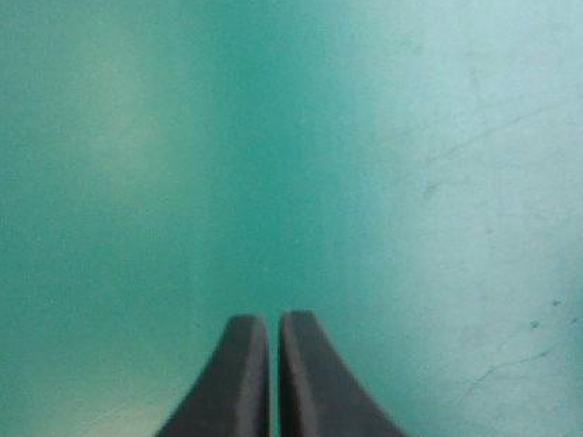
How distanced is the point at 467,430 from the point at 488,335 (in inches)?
1.71

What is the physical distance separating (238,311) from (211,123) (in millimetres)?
108

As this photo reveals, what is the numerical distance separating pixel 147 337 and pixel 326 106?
0.15m

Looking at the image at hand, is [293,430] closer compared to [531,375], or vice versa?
[293,430]

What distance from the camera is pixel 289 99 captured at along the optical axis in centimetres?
38.5

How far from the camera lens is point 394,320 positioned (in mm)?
343

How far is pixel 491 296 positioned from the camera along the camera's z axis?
1.108ft

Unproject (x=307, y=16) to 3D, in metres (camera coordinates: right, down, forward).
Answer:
(0.009, -0.117, 0.398)

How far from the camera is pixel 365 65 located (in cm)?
38.2

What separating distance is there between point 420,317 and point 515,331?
4.3 centimetres

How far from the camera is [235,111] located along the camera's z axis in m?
0.39

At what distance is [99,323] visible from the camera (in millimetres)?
369

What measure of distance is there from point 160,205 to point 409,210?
0.439 ft

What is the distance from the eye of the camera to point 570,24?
367mm

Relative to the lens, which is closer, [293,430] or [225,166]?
[293,430]

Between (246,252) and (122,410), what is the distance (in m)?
0.10

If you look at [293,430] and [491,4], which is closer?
[293,430]

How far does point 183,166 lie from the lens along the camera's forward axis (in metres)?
0.39

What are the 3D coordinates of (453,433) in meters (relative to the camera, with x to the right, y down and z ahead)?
(0.072, 0.096, 0.324)

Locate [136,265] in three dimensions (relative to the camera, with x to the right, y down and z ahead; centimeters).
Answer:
(-8.3, 2.5, 37.5)

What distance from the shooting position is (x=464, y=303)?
0.34 metres
